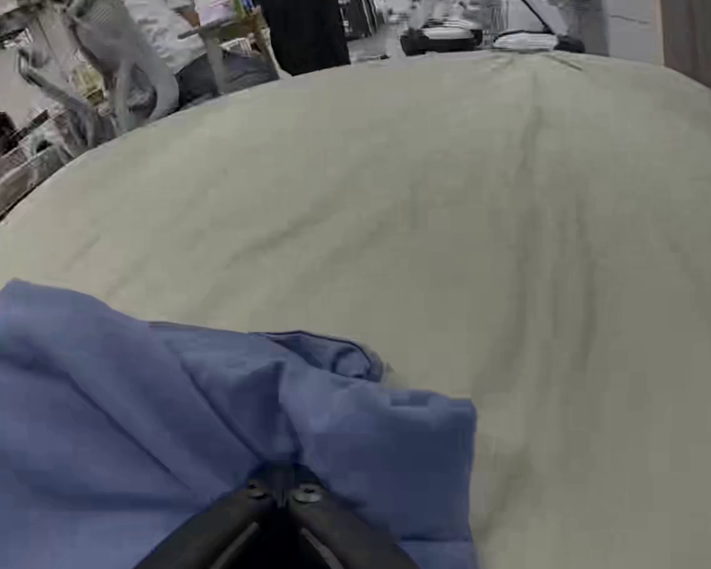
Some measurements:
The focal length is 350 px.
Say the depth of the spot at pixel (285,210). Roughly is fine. From the viewpoint of this photo, the spot at pixel (285,210) is 26 centimeters away.
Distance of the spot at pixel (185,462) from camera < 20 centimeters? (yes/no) Yes.
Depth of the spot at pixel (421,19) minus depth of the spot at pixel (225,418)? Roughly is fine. The spot at pixel (421,19) sits deeper in the scene than the spot at pixel (225,418), by 278 centimeters.
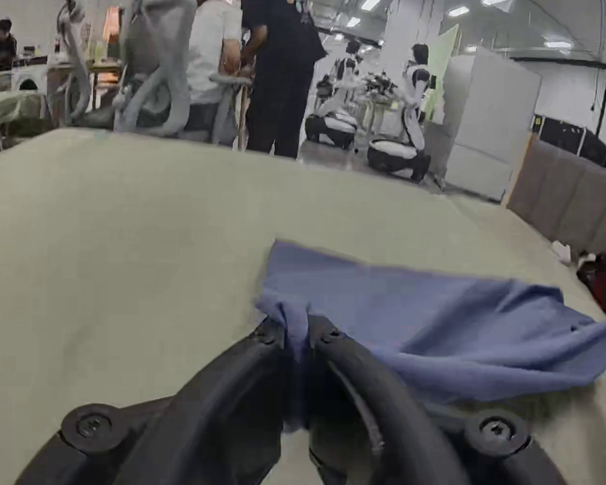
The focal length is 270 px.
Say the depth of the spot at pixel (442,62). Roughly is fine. From the viewpoint of this photo, the spot at pixel (442,62) is 289 centimeters away.
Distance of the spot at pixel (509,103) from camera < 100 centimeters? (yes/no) No.
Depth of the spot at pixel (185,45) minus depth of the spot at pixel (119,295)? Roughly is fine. The spot at pixel (185,45) sits deeper in the scene than the spot at pixel (119,295), by 46 centimeters.
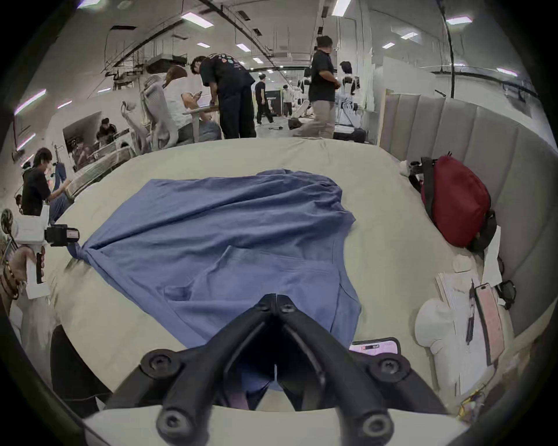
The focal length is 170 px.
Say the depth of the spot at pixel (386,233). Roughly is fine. From the viewpoint of this photo, the spot at pixel (386,233) is 28 centimeters away.
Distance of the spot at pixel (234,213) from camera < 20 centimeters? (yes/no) No.
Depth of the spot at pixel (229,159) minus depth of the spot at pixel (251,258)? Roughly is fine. The spot at pixel (229,159) sits deeper in the scene than the spot at pixel (251,258), by 37 centimeters.
